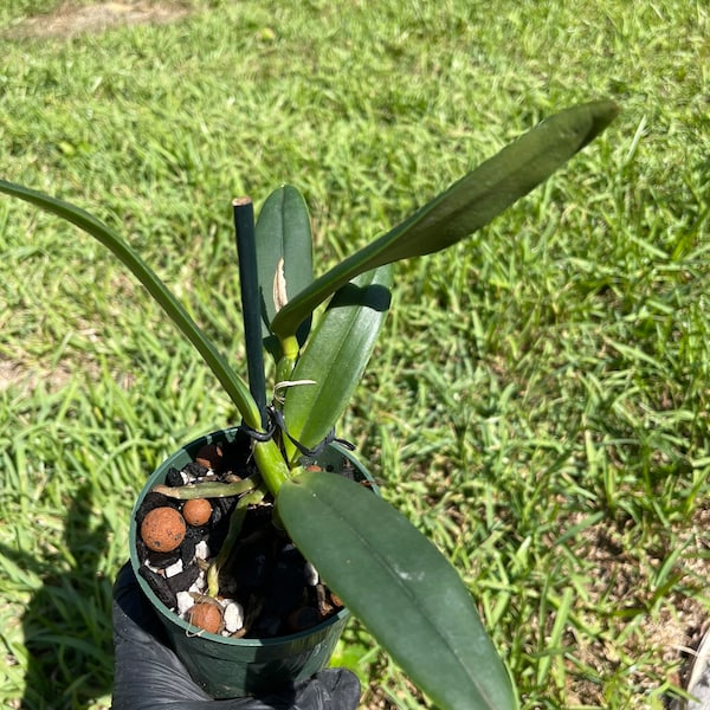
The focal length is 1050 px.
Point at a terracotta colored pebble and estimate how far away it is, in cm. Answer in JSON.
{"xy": [163, 529], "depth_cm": 44.9}
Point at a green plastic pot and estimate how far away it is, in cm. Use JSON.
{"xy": [230, 652], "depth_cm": 43.6}
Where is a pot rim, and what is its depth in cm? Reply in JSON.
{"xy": [172, 613], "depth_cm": 43.5}
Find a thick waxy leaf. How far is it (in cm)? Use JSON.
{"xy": [465, 202], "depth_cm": 35.0}
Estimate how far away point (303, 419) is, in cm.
45.5
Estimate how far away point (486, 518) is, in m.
0.634
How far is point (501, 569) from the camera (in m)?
0.608
